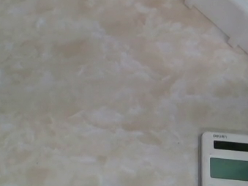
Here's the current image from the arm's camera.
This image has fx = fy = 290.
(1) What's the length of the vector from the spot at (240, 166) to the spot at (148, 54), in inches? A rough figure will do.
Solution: 7 inches or so.
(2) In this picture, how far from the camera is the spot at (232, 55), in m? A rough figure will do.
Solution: Around 0.41 meters.
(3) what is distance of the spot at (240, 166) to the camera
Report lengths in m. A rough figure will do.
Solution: Somewhere near 0.34 meters.
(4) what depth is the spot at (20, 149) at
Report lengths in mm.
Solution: Close to 366 millimeters.
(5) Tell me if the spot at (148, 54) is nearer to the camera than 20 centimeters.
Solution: no
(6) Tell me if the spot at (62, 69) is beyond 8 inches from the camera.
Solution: yes
